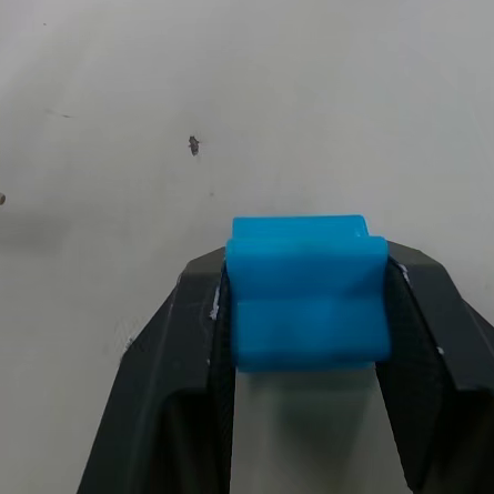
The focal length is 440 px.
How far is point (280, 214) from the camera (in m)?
0.119
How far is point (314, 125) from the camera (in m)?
0.135
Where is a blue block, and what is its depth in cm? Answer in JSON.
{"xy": [308, 290], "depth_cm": 8.0}
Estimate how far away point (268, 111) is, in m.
0.140
